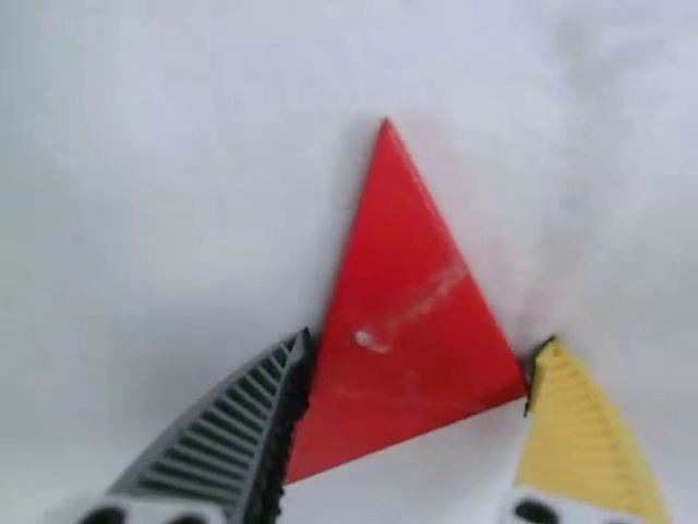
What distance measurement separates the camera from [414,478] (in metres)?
0.141

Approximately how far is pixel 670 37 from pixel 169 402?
5.68 inches

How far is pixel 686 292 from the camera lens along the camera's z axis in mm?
108

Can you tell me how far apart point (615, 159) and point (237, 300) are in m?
0.091

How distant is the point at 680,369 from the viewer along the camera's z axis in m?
0.115

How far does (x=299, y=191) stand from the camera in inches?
4.38

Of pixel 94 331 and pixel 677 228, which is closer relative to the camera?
pixel 677 228

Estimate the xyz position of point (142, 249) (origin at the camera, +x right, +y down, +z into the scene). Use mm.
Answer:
(-51, -3, 121)

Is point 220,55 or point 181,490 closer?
point 181,490

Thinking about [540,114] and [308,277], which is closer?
[540,114]

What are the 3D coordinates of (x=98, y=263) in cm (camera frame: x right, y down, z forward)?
(-6.3, 0.0, 12.4)

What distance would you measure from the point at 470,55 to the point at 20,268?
0.120m

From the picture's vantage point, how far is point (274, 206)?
0.113 m

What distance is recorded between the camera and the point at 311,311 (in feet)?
0.399

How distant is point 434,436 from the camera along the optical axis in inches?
5.22

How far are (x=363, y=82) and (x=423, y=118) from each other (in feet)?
0.047

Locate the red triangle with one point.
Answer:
(409, 317)

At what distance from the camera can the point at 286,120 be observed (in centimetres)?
10.5
